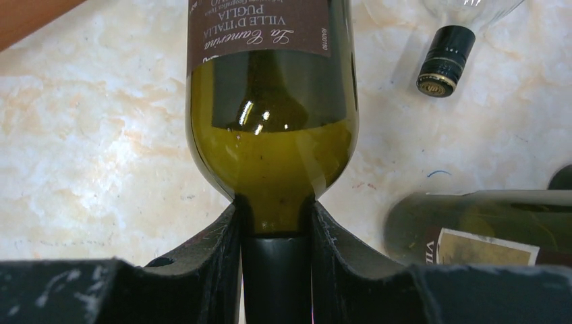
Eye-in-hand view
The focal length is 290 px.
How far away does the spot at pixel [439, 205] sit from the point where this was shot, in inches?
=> 7.0 inches
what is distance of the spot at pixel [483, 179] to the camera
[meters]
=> 0.255 meters
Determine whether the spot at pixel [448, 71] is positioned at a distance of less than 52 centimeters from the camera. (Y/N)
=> Y
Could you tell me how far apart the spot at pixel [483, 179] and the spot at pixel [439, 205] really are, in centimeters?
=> 11.0 centimeters
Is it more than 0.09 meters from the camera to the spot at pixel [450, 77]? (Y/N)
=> Y
